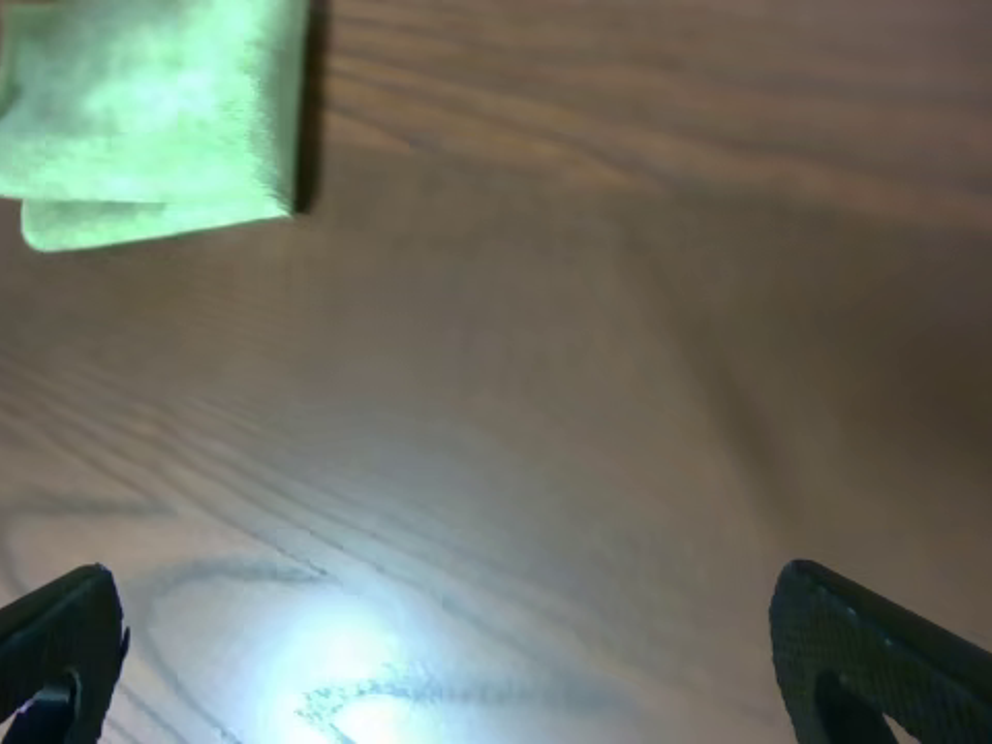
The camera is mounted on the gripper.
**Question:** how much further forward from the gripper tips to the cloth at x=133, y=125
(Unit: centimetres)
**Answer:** 23.1 cm.

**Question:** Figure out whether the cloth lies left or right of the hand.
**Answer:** Left.

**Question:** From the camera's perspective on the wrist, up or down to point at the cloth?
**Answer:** Up.

